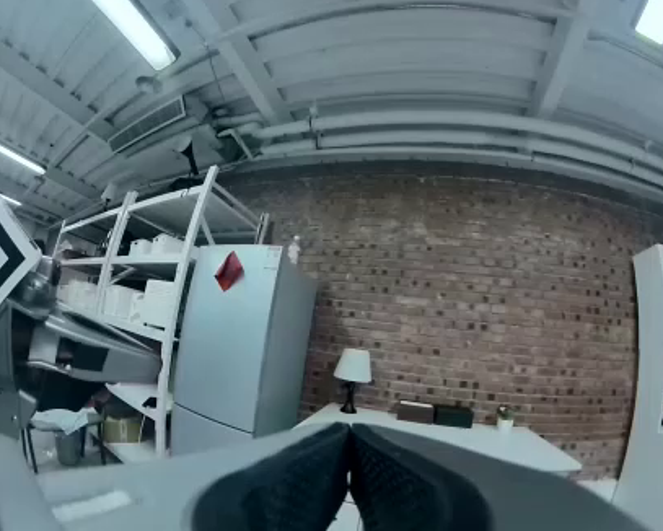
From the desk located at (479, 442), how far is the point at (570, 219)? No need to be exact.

The distance is about 65 inches.

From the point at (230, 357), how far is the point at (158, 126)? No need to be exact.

The distance is about 84 inches.

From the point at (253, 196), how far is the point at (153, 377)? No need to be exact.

The distance is about 65 inches.

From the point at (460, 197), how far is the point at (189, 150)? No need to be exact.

The distance is about 83 inches.

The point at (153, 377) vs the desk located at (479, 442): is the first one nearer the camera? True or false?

false

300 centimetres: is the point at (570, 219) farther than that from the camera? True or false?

false

